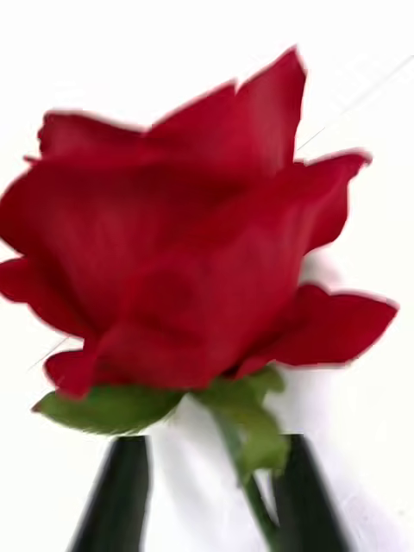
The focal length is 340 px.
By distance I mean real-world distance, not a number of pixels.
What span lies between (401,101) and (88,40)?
0.348 ft

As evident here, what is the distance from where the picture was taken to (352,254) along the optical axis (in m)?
0.102

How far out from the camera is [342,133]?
98 millimetres

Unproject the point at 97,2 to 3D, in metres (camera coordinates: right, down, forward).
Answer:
(-0.036, -0.096, 0.117)

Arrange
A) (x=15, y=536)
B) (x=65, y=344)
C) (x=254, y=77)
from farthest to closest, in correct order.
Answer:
(x=15, y=536) → (x=65, y=344) → (x=254, y=77)

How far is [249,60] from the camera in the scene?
0.103 m

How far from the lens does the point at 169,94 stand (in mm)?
113

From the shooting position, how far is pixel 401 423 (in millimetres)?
105

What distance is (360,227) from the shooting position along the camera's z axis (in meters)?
0.100

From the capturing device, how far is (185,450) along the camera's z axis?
0.444ft

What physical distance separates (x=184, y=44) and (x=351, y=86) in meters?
0.055

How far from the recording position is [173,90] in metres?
0.113

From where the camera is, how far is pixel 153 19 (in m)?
0.111

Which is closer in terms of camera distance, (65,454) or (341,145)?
(341,145)

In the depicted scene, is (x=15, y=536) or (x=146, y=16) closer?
(x=146, y=16)

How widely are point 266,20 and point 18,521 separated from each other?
0.252 metres

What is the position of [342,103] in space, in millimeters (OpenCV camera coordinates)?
(40, -50, 97)

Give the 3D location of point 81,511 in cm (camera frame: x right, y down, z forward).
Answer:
(-5.9, 11.4, 16.2)

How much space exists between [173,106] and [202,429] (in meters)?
0.116

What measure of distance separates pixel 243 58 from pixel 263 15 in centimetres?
1.2

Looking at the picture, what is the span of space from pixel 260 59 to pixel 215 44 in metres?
0.016

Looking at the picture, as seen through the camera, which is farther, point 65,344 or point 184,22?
point 65,344

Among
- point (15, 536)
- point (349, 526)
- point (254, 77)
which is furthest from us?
point (15, 536)
